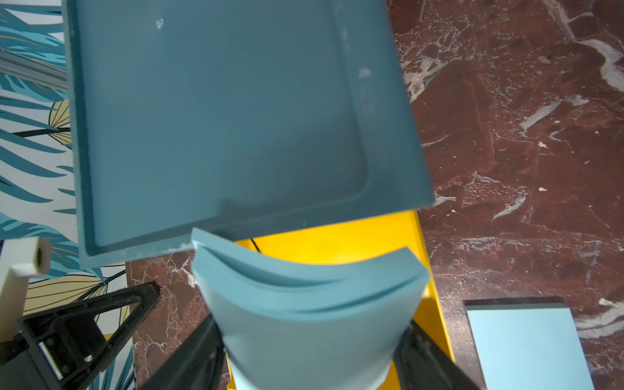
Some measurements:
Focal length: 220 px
How far is the spot at (469, 88) located from the spot at (452, 224) (centimeters)? Digits only.

14.0

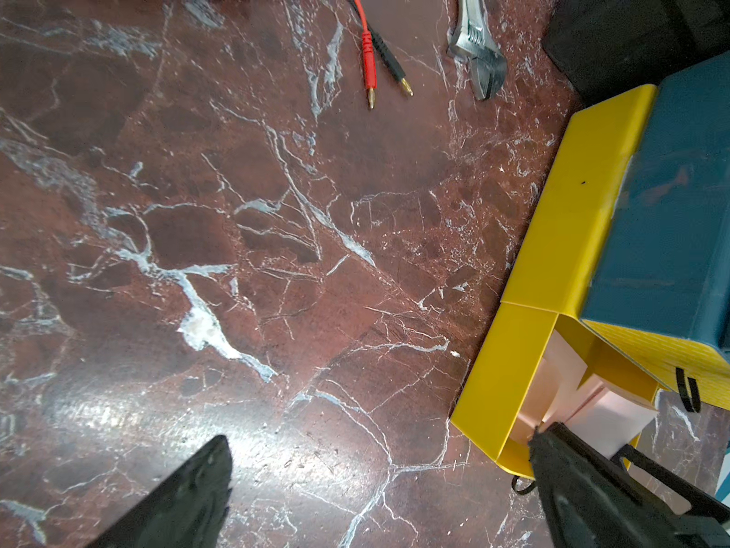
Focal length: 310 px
How far is the spot at (469, 75) located from the spot at (249, 462) (centimeters)? Digits only.

33.3

